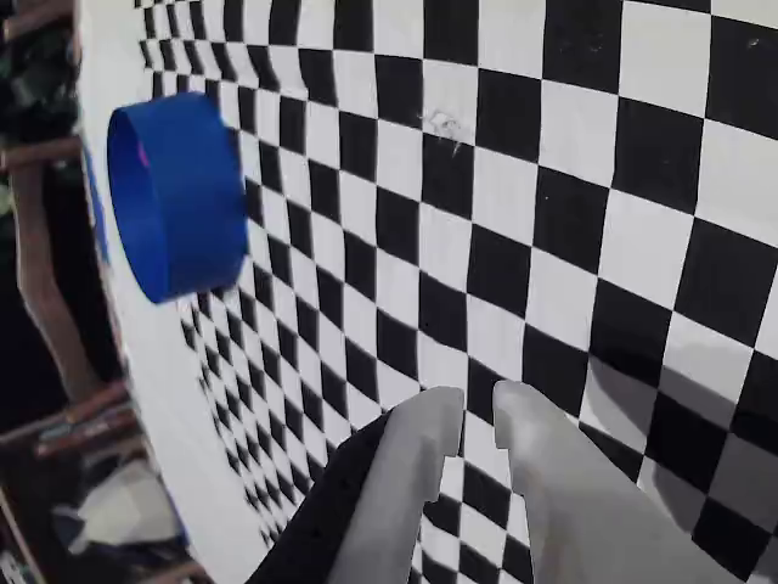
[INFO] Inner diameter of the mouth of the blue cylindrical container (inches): 4 inches
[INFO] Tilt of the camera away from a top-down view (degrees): 57°
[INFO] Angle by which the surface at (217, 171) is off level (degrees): 90°
